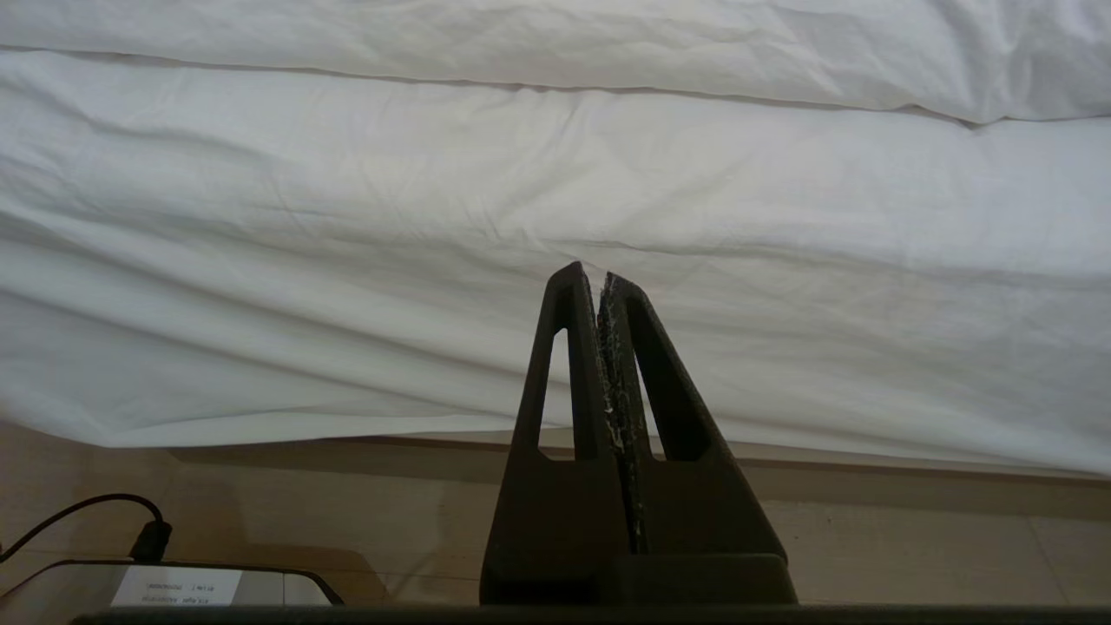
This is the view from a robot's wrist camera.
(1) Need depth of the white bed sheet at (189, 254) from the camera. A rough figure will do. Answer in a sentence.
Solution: From the viewpoint of this photo, the white bed sheet at (189, 254) is 0.38 metres away.
